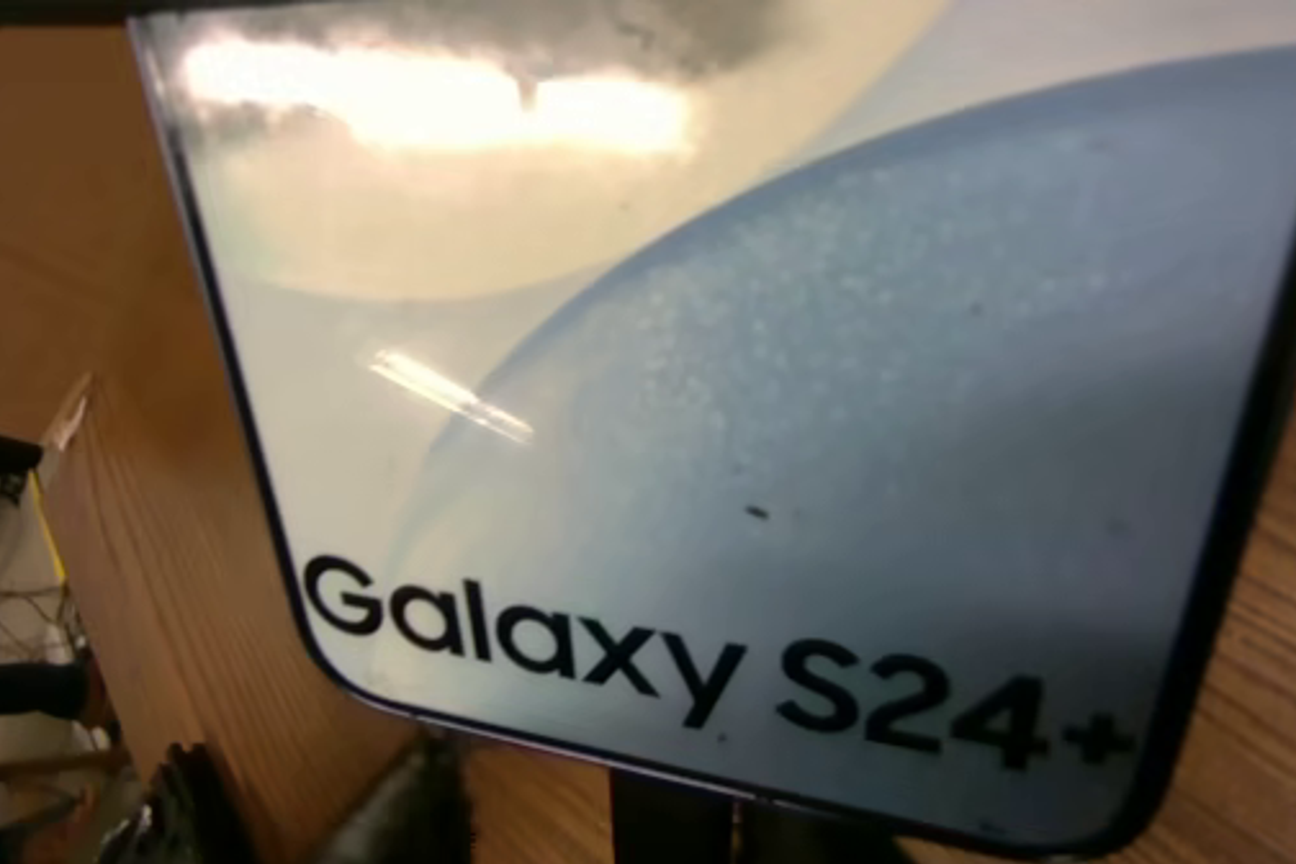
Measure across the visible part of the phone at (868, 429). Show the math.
Actual size ≈ 7.4 cm
Edge pixels: (245, 429), (1279, 429)
Size in the image = 1279 - 245 = 1034 px
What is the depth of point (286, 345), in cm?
6.6
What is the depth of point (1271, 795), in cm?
20.5
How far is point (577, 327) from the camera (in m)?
0.06
